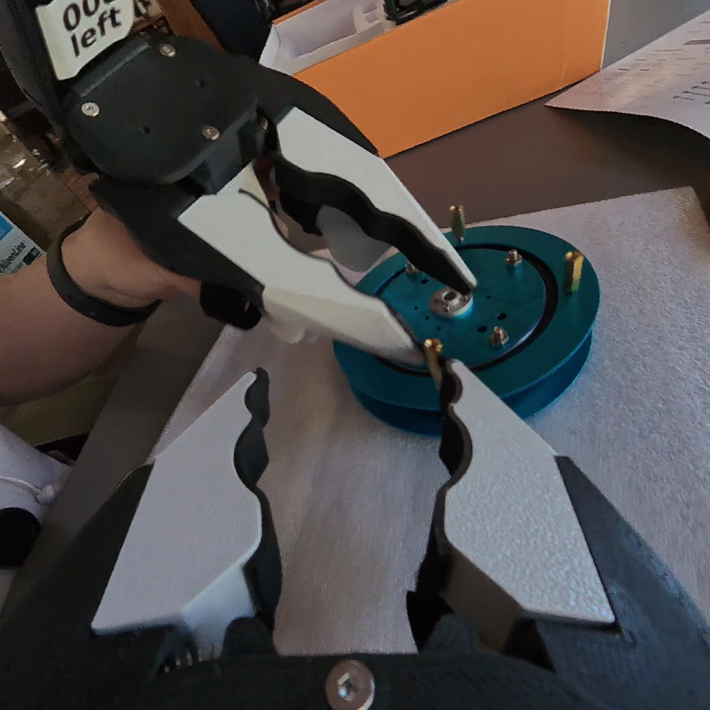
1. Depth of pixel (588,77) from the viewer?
0.372 metres
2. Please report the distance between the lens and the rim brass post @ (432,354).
0.151 metres
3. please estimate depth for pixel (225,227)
0.155 metres
